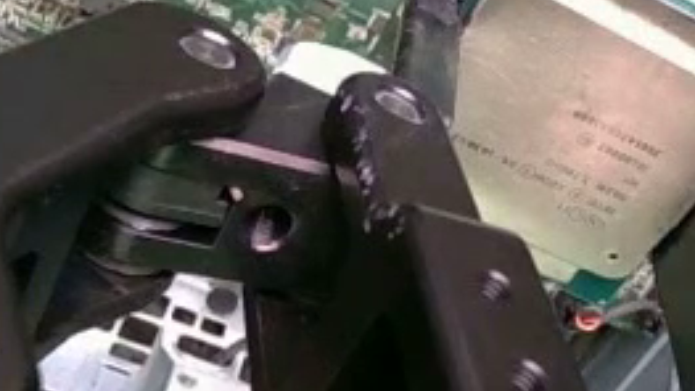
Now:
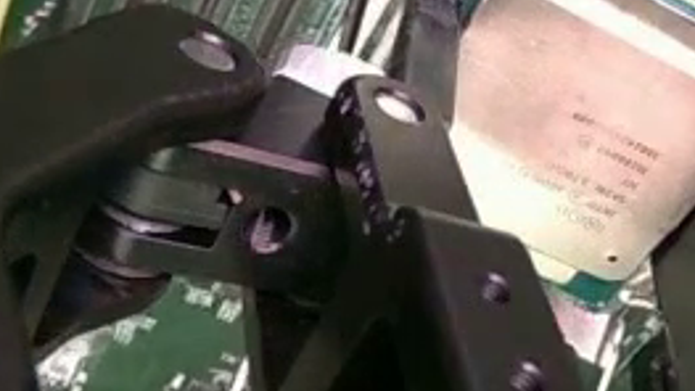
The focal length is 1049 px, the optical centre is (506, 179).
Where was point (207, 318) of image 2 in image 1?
hidden
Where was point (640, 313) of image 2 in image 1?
hidden
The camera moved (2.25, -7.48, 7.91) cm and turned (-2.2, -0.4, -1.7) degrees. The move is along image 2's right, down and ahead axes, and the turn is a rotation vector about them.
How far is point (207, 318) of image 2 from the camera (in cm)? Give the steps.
Match in image 1: hidden, so can't triangulate
Depth ≈ 20.7 cm
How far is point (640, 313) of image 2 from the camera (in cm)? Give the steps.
Match in image 1: hidden, so can't triangulate
Depth ≈ 20.1 cm
